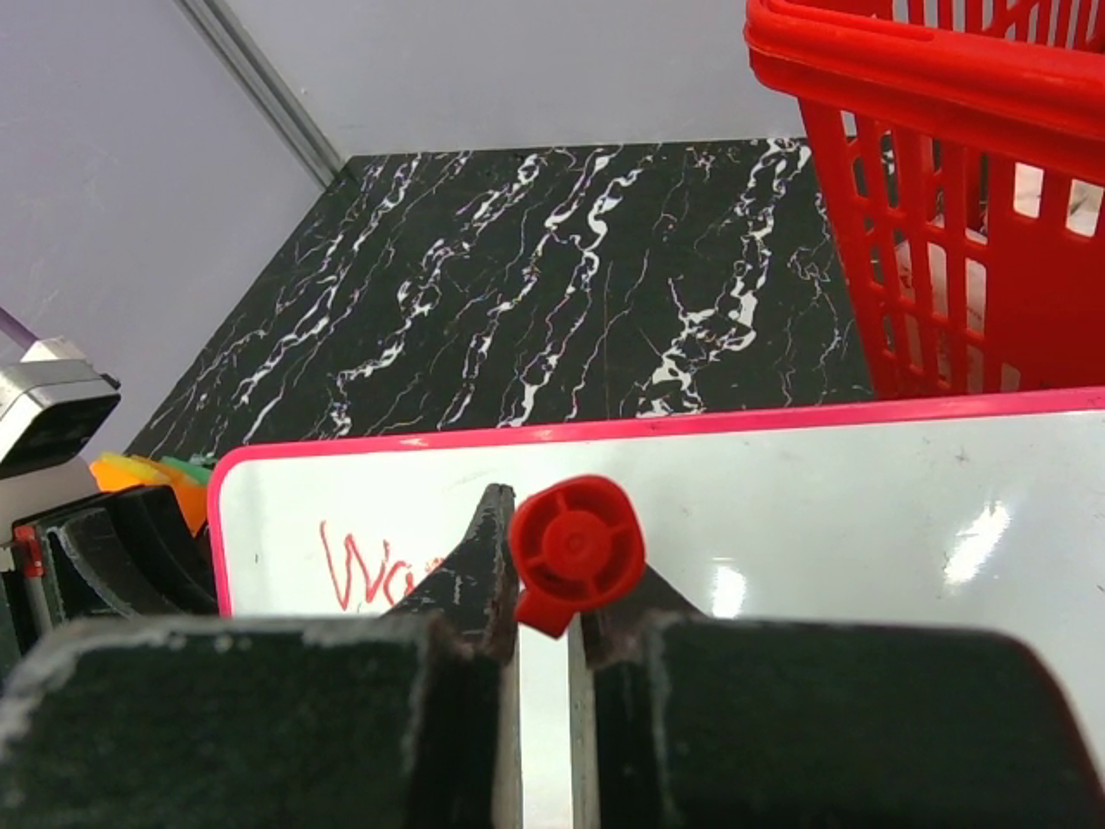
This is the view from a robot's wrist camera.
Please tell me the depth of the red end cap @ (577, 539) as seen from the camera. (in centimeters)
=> Roughly 8 centimeters from the viewpoint.
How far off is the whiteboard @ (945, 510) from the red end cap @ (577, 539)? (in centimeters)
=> I'd say 15 centimeters.
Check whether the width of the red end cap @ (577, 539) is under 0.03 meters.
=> Yep.
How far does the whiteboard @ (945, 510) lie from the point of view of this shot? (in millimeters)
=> It's 181 millimeters away.
